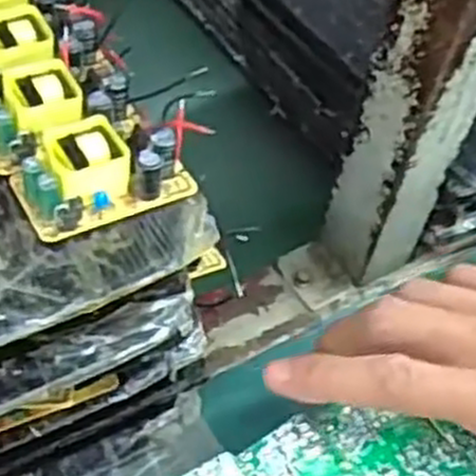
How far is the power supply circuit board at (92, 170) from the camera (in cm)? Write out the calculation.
Edge pixels: (24, 214), (179, 161)
Real span ≈ 6.1 cm
Apparent span = √((179 − 24)² + (214 − 161)²) = 164 px
Focal length ≈ 820 px
Distance = focal length × real span ÷ apparent span = 820 × 6.1 ÷ 164 = 30.5 cm
